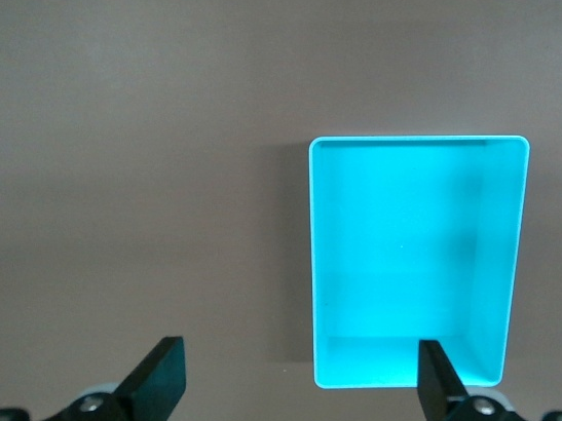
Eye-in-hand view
Question: How far is the fingertip position from the turquoise bin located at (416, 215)?
Answer: 412 millimeters

